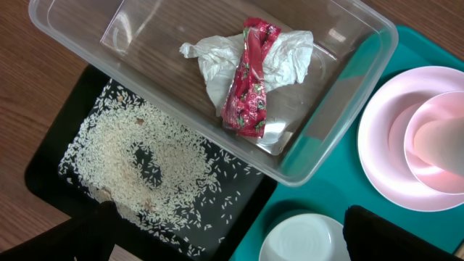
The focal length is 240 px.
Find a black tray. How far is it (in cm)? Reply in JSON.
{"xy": [51, 188], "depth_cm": 31.3}
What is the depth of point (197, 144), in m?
0.320
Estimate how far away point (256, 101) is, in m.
0.265
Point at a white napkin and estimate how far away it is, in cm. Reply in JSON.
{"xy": [218, 51], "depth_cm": 26.0}
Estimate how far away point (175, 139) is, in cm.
31.9
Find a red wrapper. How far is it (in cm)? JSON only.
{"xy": [243, 109], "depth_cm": 26.8}
